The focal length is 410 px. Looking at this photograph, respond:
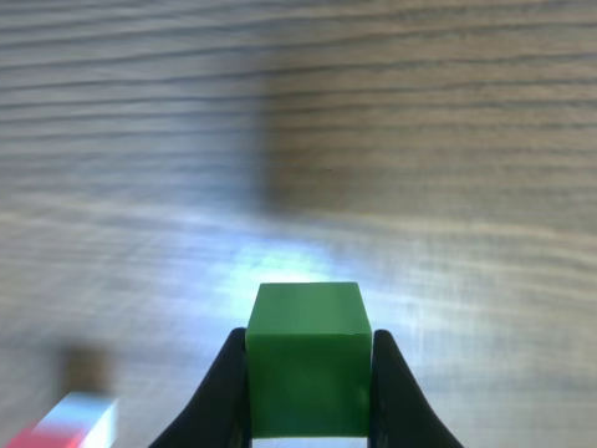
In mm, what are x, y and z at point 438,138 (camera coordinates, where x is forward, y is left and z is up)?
(180, -63, 38)

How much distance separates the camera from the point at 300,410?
3.37 inches

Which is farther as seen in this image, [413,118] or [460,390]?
[460,390]

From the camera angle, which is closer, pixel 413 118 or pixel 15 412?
pixel 413 118

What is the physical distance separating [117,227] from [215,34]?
9.8cm

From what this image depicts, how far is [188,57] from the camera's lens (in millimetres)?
179

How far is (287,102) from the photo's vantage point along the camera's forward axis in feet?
0.591

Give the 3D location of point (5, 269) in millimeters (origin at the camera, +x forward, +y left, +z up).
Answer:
(200, 142, -22)

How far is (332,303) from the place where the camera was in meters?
0.099

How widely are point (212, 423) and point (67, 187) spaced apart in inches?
6.46

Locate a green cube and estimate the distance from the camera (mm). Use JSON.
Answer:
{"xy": [309, 359], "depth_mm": 84}

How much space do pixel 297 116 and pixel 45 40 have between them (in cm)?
11.5

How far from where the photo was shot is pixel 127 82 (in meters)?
0.182

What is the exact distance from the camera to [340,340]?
84 millimetres

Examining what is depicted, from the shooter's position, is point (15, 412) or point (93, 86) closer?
point (93, 86)

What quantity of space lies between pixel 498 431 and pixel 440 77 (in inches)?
6.96

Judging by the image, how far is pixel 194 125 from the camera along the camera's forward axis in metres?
0.184

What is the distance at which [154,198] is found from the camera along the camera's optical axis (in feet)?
0.626
